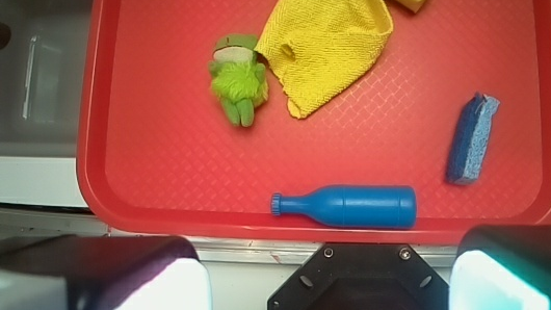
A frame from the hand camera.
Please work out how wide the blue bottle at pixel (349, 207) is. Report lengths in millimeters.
31 mm
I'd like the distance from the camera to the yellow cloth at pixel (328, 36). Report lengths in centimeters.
29.4 cm
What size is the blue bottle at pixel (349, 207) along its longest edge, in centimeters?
11.3 cm
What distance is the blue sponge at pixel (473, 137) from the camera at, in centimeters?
26.3 cm
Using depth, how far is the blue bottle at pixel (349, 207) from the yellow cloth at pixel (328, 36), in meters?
0.144 m
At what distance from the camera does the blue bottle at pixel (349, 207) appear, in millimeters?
263 mm
